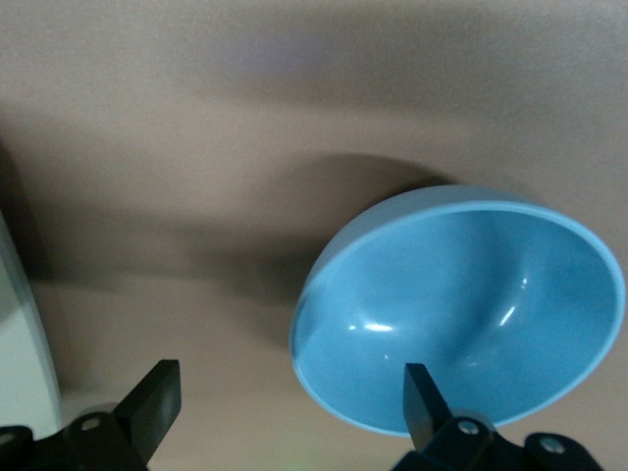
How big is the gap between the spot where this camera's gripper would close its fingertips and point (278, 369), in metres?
0.089

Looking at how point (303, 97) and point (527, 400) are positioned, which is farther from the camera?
point (527, 400)

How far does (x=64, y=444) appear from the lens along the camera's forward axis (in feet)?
0.323

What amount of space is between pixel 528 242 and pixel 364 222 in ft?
0.281

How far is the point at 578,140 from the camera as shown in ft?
0.550

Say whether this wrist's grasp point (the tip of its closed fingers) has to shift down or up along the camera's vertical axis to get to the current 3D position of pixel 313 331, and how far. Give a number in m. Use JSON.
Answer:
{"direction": "up", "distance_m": 0.019}

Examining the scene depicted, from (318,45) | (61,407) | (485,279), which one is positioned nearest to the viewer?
(318,45)

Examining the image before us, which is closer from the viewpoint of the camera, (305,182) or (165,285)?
(305,182)

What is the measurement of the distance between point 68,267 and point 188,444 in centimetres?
17.8

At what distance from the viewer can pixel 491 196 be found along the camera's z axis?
0.130 meters

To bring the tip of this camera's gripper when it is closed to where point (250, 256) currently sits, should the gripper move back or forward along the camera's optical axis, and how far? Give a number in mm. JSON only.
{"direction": "forward", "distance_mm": 37}

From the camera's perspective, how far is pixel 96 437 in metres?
0.099

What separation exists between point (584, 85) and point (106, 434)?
209mm

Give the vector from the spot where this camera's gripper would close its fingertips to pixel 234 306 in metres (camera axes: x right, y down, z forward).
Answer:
(-0.038, -0.024, 0.055)

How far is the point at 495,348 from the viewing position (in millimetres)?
204

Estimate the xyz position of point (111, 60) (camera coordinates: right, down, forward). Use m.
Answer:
(-0.082, -0.071, 0.150)

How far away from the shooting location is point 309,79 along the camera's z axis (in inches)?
6.07

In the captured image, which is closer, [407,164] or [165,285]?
[407,164]

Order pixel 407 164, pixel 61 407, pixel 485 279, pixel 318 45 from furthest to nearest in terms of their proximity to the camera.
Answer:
pixel 61 407
pixel 485 279
pixel 407 164
pixel 318 45

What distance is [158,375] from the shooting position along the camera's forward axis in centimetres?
13.5

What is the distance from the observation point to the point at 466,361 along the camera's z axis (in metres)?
0.211

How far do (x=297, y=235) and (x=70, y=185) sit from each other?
111 millimetres

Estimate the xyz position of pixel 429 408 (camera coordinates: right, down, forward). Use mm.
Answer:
(35, 52, 117)

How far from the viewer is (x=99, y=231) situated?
19.2 centimetres

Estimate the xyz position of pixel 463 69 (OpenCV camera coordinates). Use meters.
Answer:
(0.059, -0.069, 0.152)

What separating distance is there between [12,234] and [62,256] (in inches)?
0.98

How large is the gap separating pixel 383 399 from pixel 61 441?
0.490 ft
